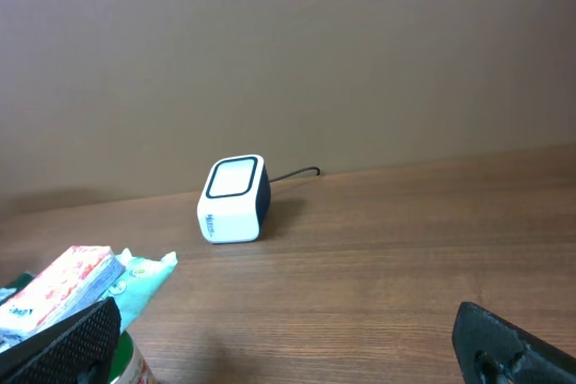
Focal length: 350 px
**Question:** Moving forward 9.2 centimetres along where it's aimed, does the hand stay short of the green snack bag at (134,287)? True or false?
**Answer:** true

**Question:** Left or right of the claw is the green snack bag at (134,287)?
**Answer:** left

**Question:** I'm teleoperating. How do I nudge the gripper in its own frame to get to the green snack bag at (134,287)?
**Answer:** left: 11.5 centimetres; down: 10.2 centimetres; forward: 13.3 centimetres

